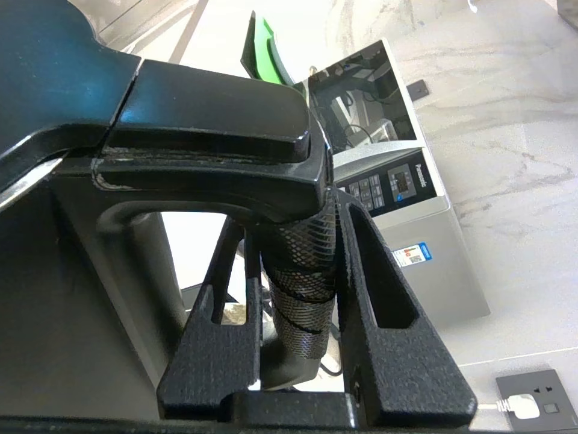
Would the spot at pixel (474, 176) be farther from the viewpoint than the spot at pixel (373, 175)? Answer in JSON. Answer: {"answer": true}
Find the depth of the spot at pixel (565, 116). Report lengths in cm. Answer in JSON. Answer: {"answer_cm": 91.1}
Depth to the spot at pixel (505, 111), please. Report lengths in cm. Answer in JSON. Answer: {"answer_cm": 100.8}
What's the camera's distance to the spot at pixel (544, 87)? Report lengths in cm. Answer in JSON. Answer: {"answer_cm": 98.8}
Along the viewing direction, how far away is the spot at pixel (406, 260)? Report lengths in cm. Answer in JSON. Answer: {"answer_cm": 60.0}
Give an estimate of the distance between the spot at pixel (544, 87) and the spot at pixel (406, 260). Report lengths in cm. Answer in JSON. Answer: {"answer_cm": 71.1}
Find the distance between the spot at pixel (373, 175) and the spot at pixel (464, 34). Report lengths in cm. Answer in JSON. Answer: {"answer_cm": 99.6}
